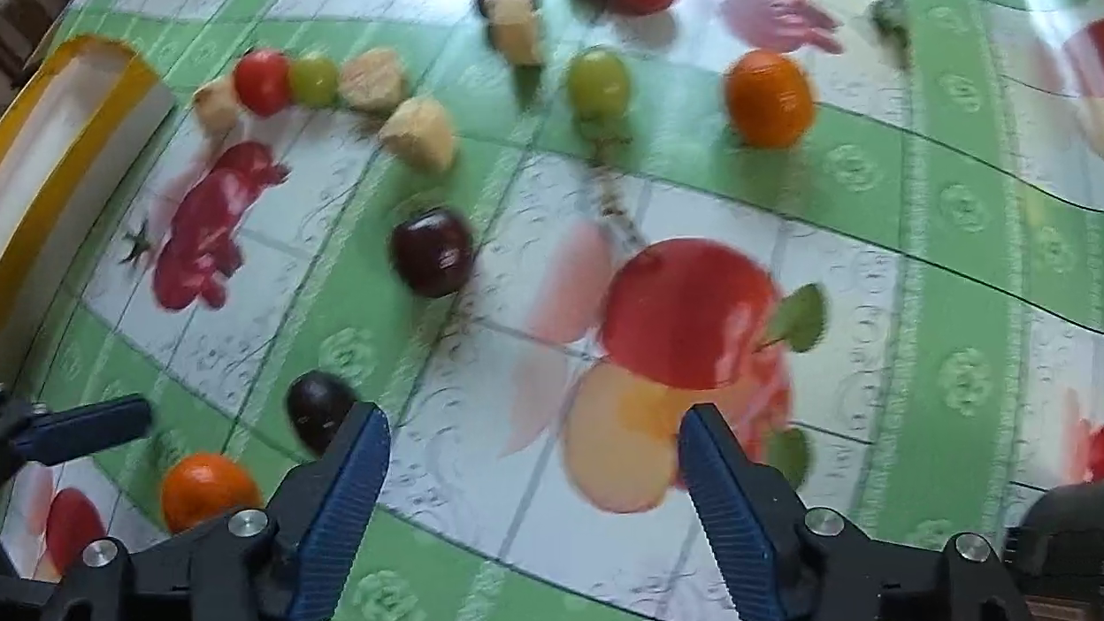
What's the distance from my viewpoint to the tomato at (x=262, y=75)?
roughly 21.9 centimetres
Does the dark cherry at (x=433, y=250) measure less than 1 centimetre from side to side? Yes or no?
no
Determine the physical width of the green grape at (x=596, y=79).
roughly 2.3 centimetres
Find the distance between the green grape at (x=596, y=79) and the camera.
roughly 18.5 centimetres
